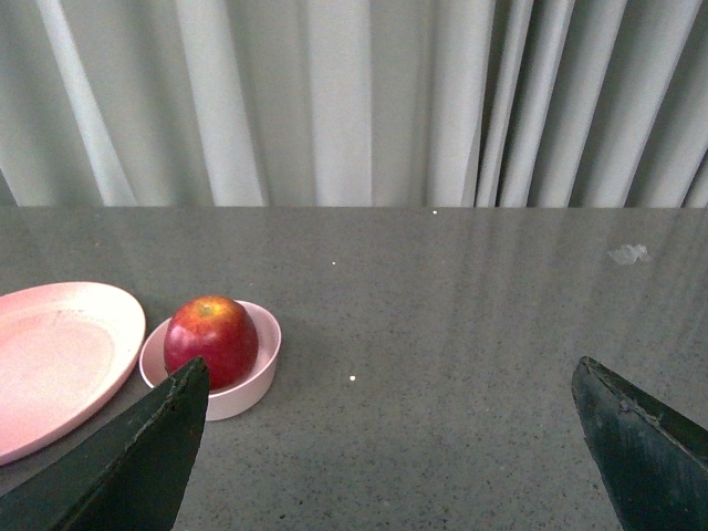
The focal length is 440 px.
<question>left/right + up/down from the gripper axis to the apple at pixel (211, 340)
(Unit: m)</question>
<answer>Go 0.123 m to the left and 0.155 m down.</answer>
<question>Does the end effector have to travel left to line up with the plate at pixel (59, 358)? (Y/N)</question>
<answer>Y</answer>
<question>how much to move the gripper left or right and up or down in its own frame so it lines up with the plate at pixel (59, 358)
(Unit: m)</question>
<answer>To center the plate at pixel (59, 358) on the tool axis, the gripper moves 0.298 m to the left and 0.219 m down.</answer>
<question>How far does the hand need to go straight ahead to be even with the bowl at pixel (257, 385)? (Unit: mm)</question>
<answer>197 mm along the approach axis.</answer>
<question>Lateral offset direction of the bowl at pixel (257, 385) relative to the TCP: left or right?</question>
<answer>I'm going with left.</answer>
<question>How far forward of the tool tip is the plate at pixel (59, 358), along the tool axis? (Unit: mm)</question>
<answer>About 250 mm.</answer>
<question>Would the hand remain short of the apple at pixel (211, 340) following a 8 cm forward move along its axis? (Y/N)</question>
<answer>Y</answer>
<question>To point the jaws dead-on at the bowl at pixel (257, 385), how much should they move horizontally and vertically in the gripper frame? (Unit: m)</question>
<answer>To line the gripper up with the bowl at pixel (257, 385) in its own frame, it should move 0.091 m to the left and 0.200 m down.</answer>
